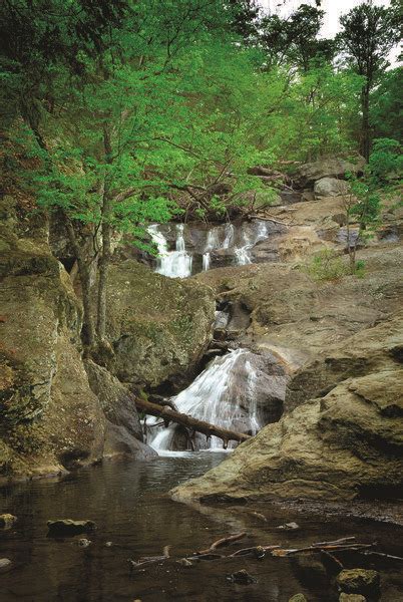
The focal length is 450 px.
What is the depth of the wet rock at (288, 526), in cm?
393.4
